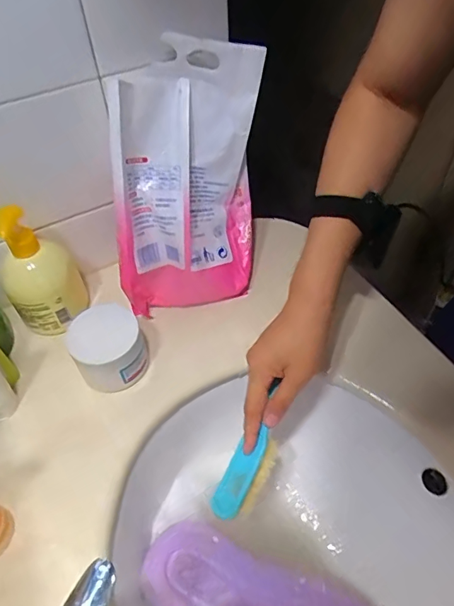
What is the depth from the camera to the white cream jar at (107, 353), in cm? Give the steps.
Edges: (88, 308), (132, 386)
Real size across the view ~ 9.9 cm
Size in pixels = sqrt((132 - 88)**2 + (386 - 308)**2) = 90 px
Focal length ~ 460 px
Distance = focal length * real size / size in pixels = 460 * 9.9 / 90 = 50.6 cm
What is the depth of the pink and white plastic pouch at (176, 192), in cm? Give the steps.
Edges: (165, 32), (147, 318)
Real size across the view ~ 32.6 cm
Size in pixels = sqrt((165 - 147)**2 + (318 - 32)**2) = 287 px
Distance = focal length * real size / size in pixels = 460 * 32.6 / 287 = 52.3 cm
